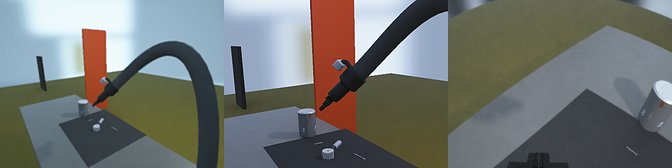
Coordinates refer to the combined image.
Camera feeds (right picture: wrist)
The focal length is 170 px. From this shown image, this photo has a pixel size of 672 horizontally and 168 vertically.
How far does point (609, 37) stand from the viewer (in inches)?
28.74

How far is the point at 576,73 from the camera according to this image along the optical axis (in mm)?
521

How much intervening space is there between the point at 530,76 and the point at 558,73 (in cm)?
8.7

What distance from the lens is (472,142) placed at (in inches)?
13.02

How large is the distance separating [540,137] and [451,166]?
0.22 meters

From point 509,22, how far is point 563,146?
8.670 feet

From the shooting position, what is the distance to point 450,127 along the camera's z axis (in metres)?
1.03

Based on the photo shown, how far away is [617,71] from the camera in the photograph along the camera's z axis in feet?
1.75

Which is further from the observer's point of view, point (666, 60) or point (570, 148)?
point (666, 60)

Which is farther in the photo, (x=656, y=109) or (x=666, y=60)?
(x=666, y=60)

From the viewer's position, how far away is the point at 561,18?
2.60 m

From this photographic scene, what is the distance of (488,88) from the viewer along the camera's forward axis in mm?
1349

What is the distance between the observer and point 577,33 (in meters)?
2.16

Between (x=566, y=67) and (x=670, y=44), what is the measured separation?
7.904 ft

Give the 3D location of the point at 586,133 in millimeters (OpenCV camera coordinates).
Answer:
(61, 111, 358)

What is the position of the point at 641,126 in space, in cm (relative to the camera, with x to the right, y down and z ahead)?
(20.7, 10.0, 37.1)
